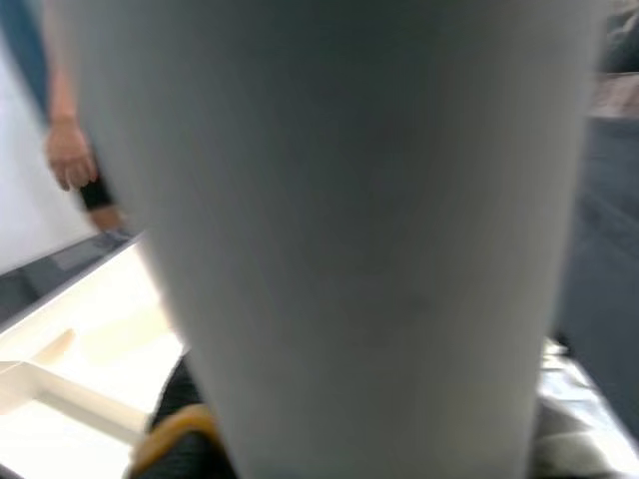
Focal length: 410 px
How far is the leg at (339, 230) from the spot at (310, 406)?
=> around 1.2 in
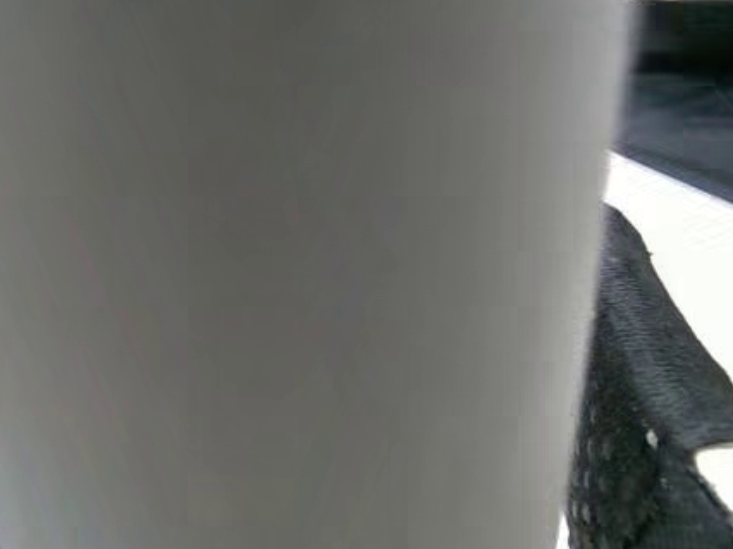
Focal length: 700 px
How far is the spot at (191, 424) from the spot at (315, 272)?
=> around 0.7 in
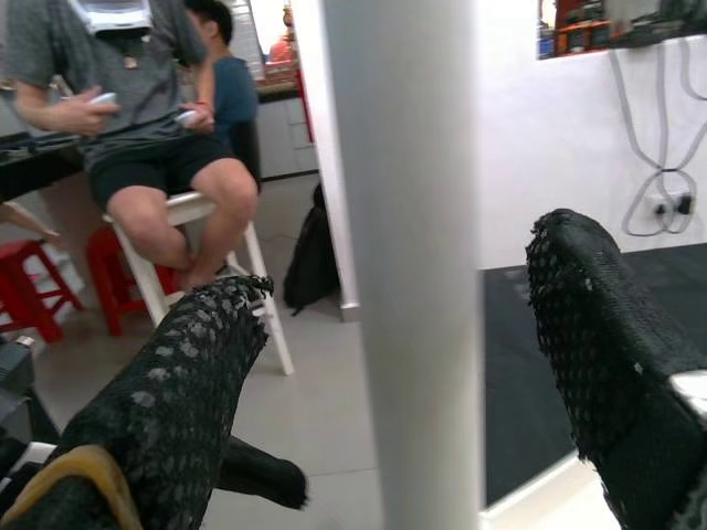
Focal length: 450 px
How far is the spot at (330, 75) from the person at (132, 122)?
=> around 43.3 in
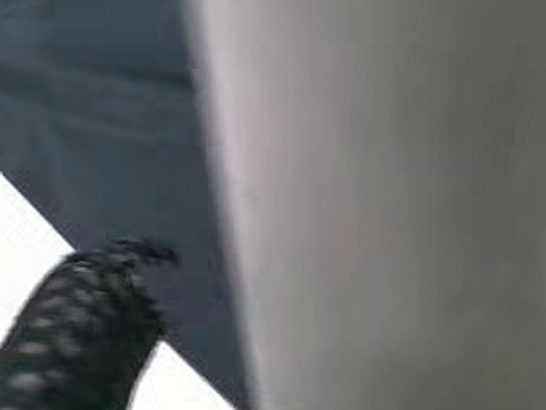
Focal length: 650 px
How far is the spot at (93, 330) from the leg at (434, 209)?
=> around 1.7 in
